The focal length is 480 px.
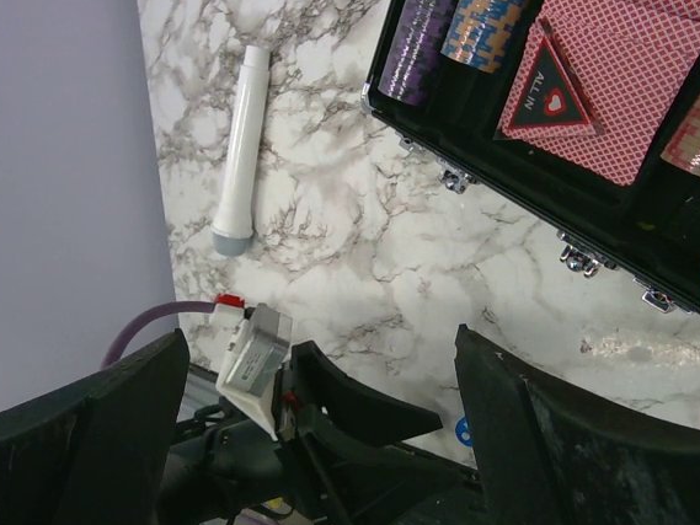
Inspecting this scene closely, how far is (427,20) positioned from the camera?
0.305m

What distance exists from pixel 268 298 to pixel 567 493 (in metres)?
0.524

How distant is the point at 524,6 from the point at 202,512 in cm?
35.0

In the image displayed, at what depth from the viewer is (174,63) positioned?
0.709m

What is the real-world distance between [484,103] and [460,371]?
21.8 centimetres

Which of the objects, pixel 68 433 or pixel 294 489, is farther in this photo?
pixel 294 489

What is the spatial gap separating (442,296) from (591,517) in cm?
31.3

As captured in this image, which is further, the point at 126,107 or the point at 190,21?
the point at 126,107

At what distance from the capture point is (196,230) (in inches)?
28.47

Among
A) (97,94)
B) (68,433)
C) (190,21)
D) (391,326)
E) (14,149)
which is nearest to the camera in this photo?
(68,433)

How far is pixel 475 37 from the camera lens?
279mm

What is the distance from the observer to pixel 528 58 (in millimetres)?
277

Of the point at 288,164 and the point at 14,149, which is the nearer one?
the point at 288,164

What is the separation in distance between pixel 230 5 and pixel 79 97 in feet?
1.194

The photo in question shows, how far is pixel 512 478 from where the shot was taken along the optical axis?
0.101 meters

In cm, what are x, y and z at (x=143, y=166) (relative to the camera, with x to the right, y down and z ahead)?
(-36.0, -16.7, 83.5)

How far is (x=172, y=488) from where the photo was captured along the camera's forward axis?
266mm

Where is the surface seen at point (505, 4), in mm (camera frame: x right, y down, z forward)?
(85, -142, 269)

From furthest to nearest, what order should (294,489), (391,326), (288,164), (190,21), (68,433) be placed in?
(190,21) > (288,164) > (391,326) > (294,489) > (68,433)

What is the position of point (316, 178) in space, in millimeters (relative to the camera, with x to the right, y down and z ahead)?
(-33, -83, 482)

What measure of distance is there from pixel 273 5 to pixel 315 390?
39.4 cm

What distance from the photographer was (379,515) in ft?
1.006

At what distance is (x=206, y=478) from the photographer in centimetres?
30.4
